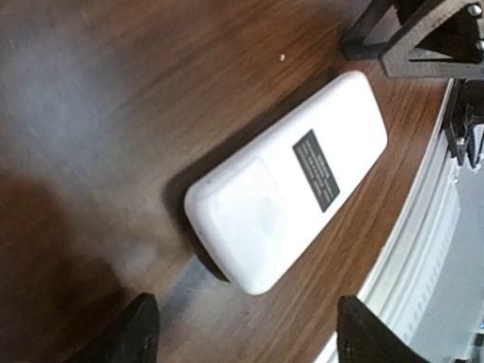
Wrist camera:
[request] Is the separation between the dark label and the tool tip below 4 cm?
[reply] No
